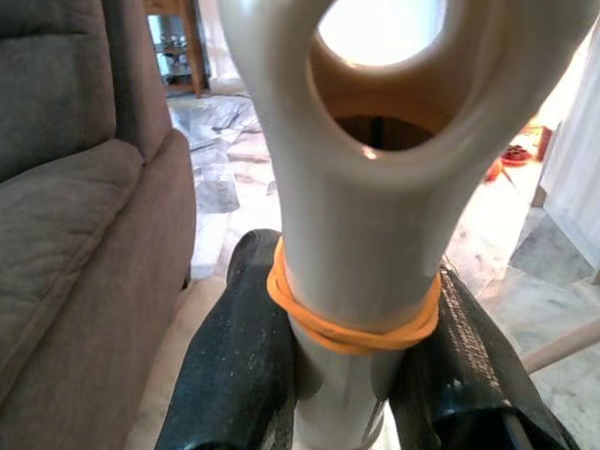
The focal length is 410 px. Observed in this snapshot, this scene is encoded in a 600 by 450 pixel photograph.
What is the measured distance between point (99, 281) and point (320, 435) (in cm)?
58.7

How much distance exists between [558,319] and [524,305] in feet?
0.273

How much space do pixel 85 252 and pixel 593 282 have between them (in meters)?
1.261

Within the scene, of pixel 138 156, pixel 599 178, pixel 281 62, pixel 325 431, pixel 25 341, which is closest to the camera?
pixel 281 62

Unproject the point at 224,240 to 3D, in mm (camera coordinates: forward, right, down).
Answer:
(1389, -252, 49)

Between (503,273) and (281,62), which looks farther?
(503,273)

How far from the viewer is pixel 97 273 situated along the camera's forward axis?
591mm

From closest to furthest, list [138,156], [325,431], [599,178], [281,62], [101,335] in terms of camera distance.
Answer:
[281,62] → [325,431] → [101,335] → [138,156] → [599,178]

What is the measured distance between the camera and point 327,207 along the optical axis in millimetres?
66

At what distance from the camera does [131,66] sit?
31.97 inches

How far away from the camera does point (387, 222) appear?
0.215 feet

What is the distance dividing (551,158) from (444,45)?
4.981 feet

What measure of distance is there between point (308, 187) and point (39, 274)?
52.9 centimetres

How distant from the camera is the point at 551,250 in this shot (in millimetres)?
1267

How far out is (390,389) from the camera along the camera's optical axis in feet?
0.251

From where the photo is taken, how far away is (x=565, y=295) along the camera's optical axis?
1.112m

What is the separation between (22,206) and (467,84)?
0.655 metres

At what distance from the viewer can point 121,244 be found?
671 millimetres

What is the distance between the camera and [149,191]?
0.803m

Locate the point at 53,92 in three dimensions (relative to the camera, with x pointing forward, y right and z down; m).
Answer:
(0.676, -0.404, -0.217)

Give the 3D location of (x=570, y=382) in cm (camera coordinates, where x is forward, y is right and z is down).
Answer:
(90.1, 60.1, 35.0)

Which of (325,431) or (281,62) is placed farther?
(325,431)

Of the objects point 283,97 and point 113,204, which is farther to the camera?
point 113,204
